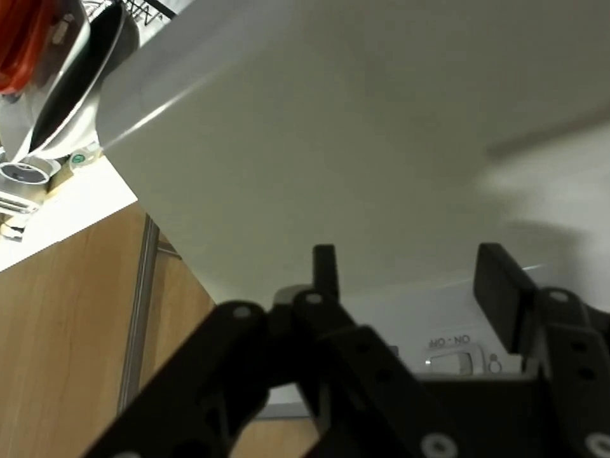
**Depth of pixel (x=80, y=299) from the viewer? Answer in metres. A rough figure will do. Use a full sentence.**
From the lens, pixel (x=80, y=299) is about 0.51 metres away.

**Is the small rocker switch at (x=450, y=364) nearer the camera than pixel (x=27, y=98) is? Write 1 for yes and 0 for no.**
1

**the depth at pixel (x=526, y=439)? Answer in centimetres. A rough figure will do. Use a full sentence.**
In camera coordinates, pixel (x=526, y=439) has a depth of 8 centimetres.

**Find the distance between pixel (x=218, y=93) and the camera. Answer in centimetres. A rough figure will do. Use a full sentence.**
The estimated depth of pixel (x=218, y=93) from the camera is 19 centimetres.

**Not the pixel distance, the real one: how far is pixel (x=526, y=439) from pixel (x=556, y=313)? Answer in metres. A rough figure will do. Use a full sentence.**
The 3D distance between pixel (x=526, y=439) and pixel (x=556, y=313) comes to 0.05 metres.

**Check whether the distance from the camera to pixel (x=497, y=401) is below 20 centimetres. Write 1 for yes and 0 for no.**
1

